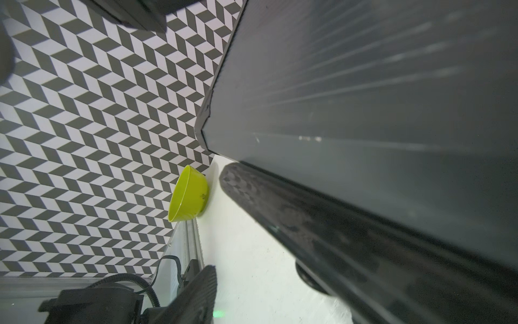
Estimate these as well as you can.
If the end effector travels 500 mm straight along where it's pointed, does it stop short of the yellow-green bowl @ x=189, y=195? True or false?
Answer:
False
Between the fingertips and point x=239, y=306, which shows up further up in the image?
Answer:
The fingertips
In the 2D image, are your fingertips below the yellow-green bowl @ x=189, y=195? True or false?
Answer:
True
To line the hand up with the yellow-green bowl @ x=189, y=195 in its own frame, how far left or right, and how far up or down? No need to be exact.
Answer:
15 cm left, then 11 cm down
